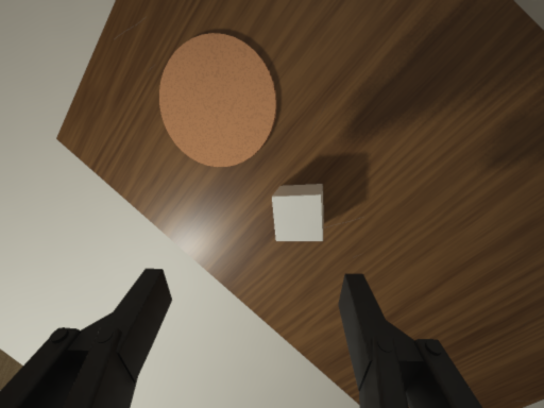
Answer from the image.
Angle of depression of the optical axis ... 69°
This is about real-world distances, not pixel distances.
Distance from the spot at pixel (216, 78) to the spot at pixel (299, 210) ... 10.7 centimeters
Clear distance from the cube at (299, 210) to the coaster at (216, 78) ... 3.0 centimeters
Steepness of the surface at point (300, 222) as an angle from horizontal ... 0°
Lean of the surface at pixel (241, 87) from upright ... 90°
